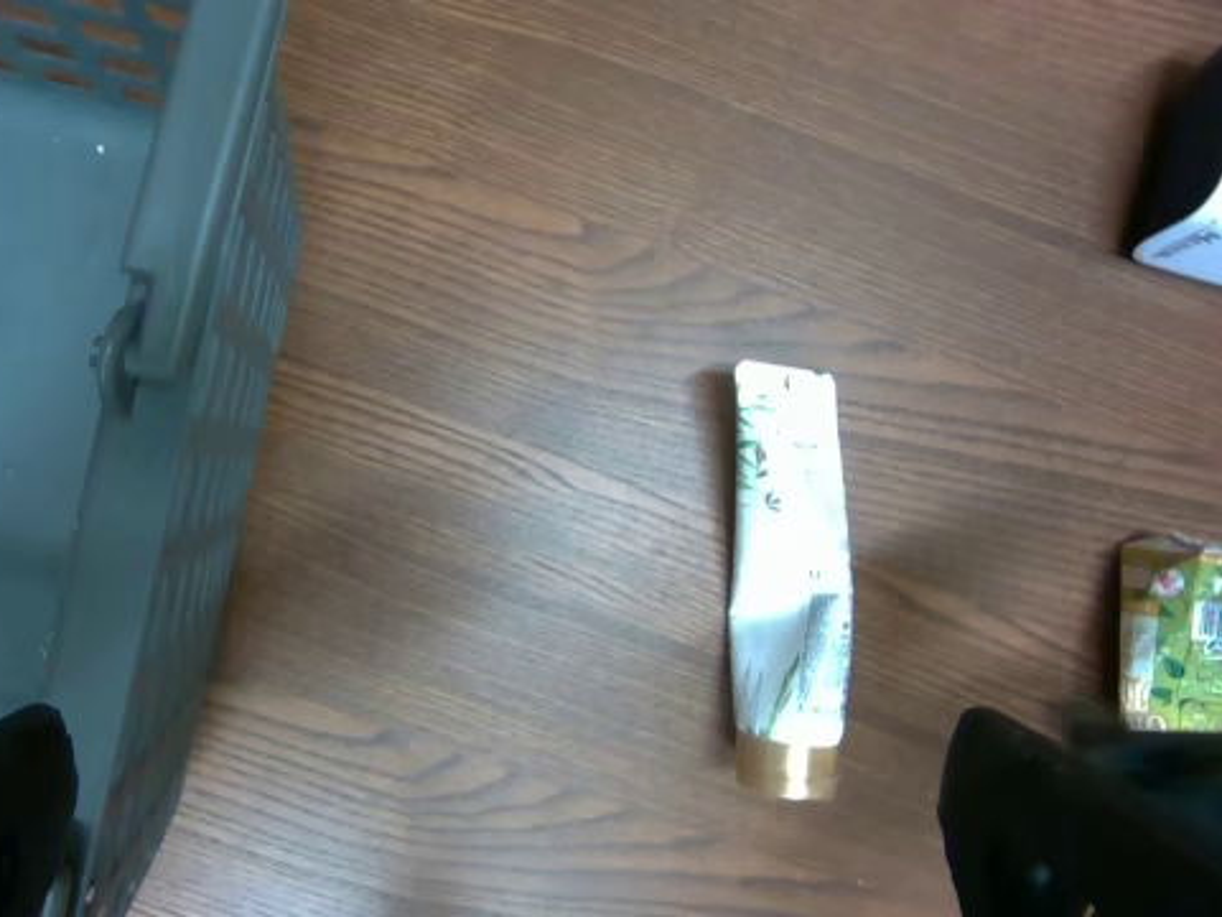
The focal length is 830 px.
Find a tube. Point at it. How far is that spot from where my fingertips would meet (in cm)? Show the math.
Where the fingertips would meet: at (486, 753), depth ≈ 9.5 cm
Tube: at (793, 571), depth ≈ 40.1 cm
Forward = object depth - fingertip depth = 40.1 - 9.5 = 30.6 cm
Right of the fingertips ≈ 14.6 cm
Down from the fingertips ≈ 2.0 cm
Straight-line distance = sqrt(forward^2 + right^2 + down^2) = sqrt(30.6^2 + 14.6^2 + 2.0^2) = 34.0 cm
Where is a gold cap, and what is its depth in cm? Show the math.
Position in the image: (787, 773)
Edge pixels: (738, 761), (835, 778)
Apparent size = sqrt((835 - 738)^2 + (778 - 761)^2) = 98 px
Actual size ≈ 4.6 cm
Depth = focal length * actual size / apparent size = 830 * 4.6 / 98 = 39.0 cm
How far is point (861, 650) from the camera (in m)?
0.442
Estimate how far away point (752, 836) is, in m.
0.435
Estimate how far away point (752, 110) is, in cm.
44.8
